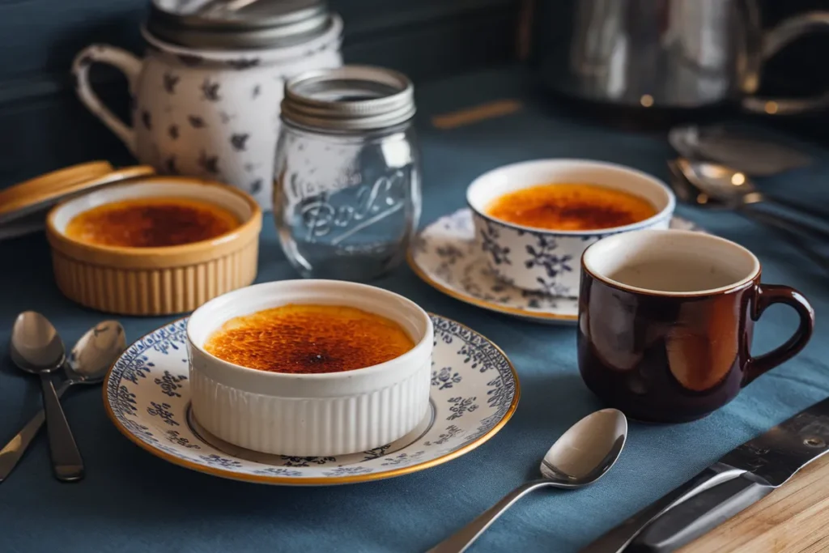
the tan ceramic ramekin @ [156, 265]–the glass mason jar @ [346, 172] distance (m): 0.101
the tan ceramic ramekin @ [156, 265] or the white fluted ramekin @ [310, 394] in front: white fluted ramekin
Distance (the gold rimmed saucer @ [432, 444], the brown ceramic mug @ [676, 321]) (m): 0.103
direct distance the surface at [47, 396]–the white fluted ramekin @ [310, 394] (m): 0.124
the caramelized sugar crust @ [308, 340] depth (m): 0.647
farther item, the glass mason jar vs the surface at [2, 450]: glass mason jar
